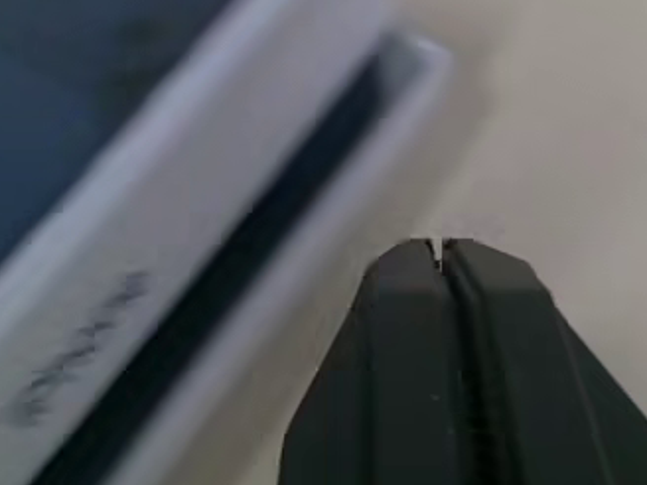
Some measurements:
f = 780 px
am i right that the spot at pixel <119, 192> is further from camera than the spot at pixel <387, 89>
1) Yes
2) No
2
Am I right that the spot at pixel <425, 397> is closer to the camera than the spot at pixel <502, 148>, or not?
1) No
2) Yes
2
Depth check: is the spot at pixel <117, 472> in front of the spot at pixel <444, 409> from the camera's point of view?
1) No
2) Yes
1
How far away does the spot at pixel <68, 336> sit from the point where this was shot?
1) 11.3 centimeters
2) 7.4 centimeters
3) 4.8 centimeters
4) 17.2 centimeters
1
